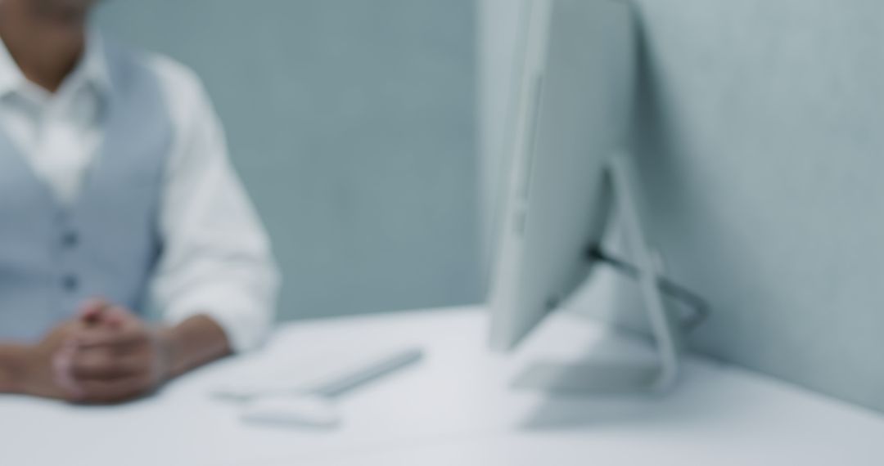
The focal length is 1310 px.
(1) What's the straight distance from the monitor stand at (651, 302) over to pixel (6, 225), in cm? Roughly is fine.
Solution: 76 centimetres
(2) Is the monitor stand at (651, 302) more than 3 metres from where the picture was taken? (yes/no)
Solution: no
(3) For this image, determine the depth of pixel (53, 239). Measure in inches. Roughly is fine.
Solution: 61 inches
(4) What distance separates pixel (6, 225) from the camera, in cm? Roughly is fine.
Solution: 154 centimetres
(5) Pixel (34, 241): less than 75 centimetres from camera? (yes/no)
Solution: no
